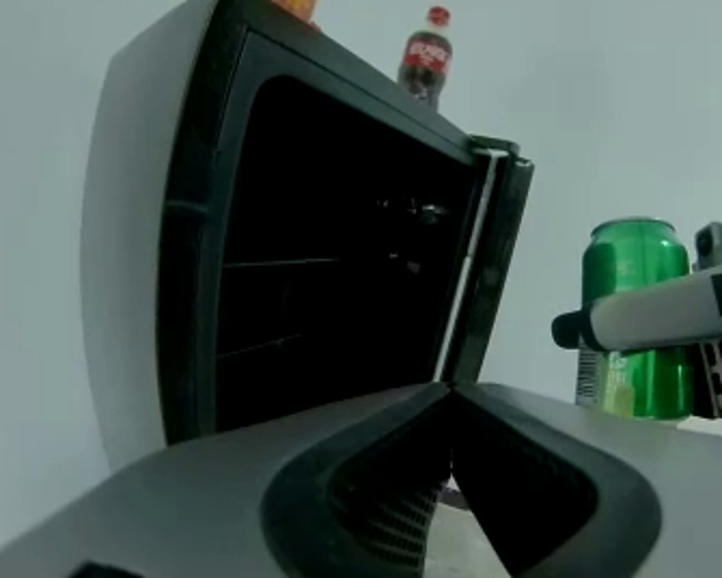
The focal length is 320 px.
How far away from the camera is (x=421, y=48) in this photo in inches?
12.38

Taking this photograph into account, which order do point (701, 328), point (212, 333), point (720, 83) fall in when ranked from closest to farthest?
1. point (701, 328)
2. point (212, 333)
3. point (720, 83)

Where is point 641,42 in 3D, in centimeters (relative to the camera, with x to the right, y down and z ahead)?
(59.8, -53.5, 40.4)

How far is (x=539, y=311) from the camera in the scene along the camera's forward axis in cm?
64.7

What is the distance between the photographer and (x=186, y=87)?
0.13 meters

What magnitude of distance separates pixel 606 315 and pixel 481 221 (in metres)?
0.30

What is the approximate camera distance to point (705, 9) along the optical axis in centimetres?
29.3

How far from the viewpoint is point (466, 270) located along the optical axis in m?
0.43

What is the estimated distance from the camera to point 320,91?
0.583ft

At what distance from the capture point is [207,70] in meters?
0.13

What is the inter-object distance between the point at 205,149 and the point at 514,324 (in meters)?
0.69

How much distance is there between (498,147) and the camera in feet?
1.21

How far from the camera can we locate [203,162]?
0.15 meters

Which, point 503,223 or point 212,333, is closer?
point 212,333

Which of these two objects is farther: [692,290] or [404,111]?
[404,111]

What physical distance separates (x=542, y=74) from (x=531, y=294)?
50.4 centimetres

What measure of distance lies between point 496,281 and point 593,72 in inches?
21.75

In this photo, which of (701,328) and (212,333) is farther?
(212,333)

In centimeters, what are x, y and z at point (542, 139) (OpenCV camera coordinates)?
(37.7, -31.4, 56.6)

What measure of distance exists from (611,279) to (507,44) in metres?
0.71

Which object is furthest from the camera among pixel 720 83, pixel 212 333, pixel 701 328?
pixel 720 83

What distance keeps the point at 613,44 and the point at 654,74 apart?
12.0cm

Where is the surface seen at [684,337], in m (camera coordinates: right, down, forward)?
(0.143, 0.031, 0.105)
